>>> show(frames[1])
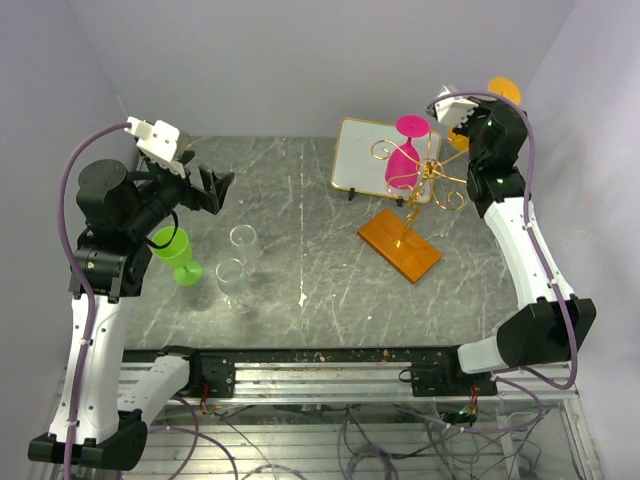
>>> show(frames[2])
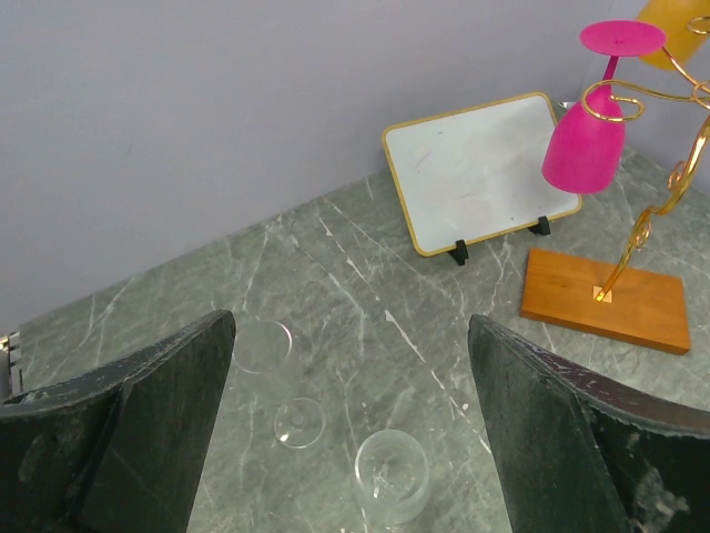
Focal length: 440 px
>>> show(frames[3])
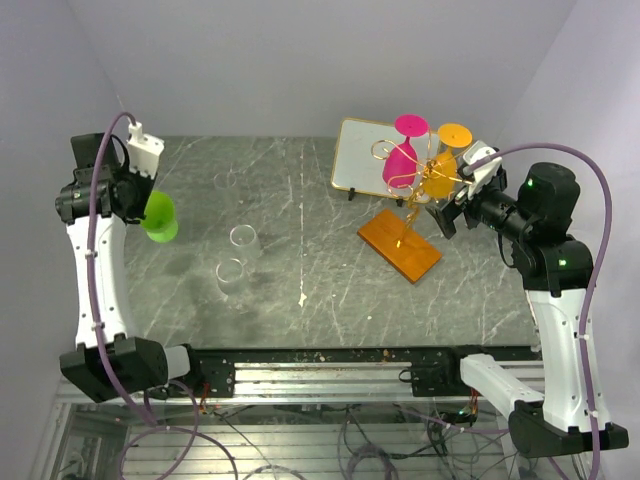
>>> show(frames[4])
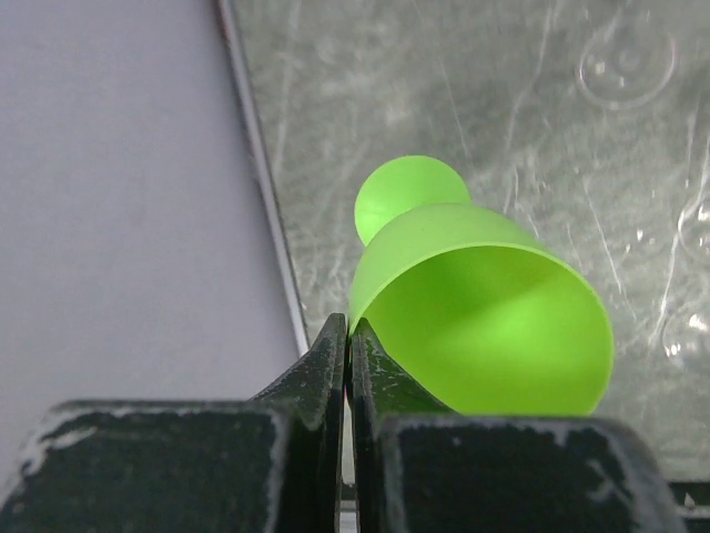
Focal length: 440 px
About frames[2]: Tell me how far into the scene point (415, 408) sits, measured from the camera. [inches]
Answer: 21.7 inches.
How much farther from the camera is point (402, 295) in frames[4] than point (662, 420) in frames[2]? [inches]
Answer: 5.1 inches.
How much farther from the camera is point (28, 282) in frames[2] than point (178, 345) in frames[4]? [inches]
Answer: 11.5 inches.
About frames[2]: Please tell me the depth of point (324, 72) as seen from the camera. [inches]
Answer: 25.0 inches.
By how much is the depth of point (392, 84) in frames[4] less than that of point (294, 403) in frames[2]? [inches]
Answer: 6.8 inches.
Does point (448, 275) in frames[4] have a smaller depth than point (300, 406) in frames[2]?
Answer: Yes.
